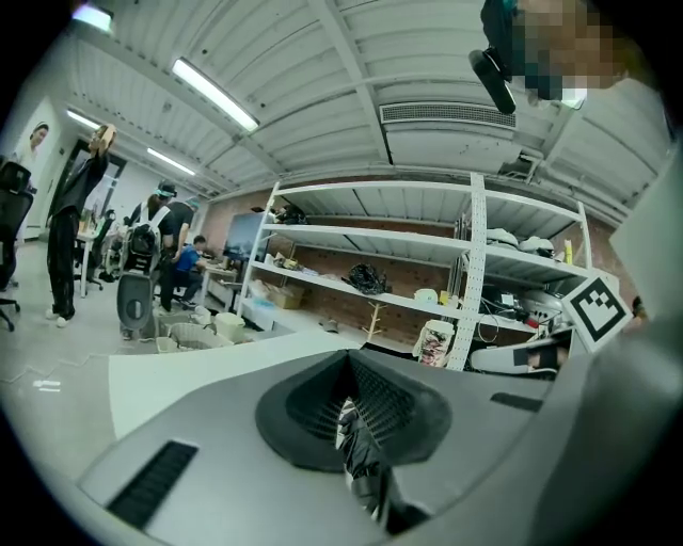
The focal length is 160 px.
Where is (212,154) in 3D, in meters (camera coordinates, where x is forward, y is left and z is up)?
(2.294, 2.701, 2.443)

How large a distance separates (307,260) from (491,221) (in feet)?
6.761

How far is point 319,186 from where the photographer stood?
1.410m

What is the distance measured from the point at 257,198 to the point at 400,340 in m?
3.573

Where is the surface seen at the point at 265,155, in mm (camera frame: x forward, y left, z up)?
(2228, 1358, 2016)

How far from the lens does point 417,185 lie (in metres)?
1.024

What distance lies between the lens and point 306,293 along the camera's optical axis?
6.579 feet

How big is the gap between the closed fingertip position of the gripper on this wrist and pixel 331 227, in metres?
1.221

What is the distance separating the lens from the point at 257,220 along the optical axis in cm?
206.0

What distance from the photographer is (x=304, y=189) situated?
148.9 cm

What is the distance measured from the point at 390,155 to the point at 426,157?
0.489 metres

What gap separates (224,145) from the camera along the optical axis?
6.853ft

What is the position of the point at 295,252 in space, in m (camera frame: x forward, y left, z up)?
(2.201, 0.700, 0.293)

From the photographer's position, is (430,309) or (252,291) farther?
(252,291)

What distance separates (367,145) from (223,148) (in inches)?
106.70

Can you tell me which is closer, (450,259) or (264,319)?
(450,259)

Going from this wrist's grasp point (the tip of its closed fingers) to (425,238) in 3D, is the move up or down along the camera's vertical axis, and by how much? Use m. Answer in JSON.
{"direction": "up", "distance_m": 0.273}

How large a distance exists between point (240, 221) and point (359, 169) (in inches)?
76.97

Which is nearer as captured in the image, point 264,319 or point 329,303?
point 329,303

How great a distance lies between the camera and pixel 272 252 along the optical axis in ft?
7.824

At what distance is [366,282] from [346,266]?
81.6 centimetres

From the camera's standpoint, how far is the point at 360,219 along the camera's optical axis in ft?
6.156

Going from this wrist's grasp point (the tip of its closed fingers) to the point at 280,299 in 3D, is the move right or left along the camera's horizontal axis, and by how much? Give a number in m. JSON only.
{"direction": "left", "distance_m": 0.698}

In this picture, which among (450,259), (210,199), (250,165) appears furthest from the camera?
(210,199)

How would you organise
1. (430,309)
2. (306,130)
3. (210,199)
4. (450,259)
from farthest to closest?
1. (210,199)
2. (306,130)
3. (450,259)
4. (430,309)

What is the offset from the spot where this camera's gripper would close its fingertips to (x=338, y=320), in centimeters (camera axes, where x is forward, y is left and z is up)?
(167.5, 7.6, -48.7)

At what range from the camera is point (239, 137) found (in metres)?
1.532
